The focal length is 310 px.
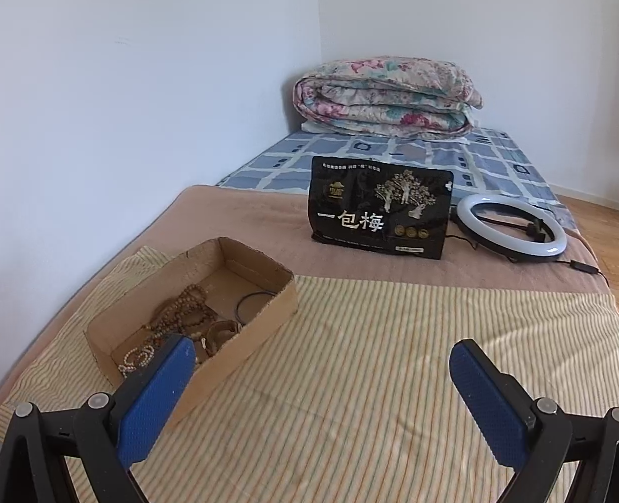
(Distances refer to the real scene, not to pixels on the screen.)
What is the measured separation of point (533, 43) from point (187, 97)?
5.287 feet

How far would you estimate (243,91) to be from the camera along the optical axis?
897 millimetres

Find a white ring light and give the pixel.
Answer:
(512,224)

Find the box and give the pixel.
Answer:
[276, 294]

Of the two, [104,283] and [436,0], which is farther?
[436,0]

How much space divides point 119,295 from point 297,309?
0.310 m

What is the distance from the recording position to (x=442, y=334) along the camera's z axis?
359 millimetres

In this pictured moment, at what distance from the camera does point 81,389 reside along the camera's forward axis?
0.307 metres

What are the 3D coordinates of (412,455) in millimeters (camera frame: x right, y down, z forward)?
(99, 202, 242)

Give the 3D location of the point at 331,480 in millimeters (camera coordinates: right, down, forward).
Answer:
(18, 216, 232)

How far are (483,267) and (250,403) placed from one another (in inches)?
16.24

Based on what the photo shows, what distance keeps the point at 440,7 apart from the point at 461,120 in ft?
2.364

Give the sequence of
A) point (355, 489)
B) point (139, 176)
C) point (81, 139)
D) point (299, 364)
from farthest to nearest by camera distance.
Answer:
point (139, 176), point (81, 139), point (299, 364), point (355, 489)

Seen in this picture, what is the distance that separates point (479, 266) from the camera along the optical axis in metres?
0.462

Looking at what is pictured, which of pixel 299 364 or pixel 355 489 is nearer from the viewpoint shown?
pixel 355 489

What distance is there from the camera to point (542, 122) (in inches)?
46.85

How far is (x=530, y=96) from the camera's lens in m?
1.142

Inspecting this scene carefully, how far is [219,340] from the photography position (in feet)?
1.224

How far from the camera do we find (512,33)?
994mm
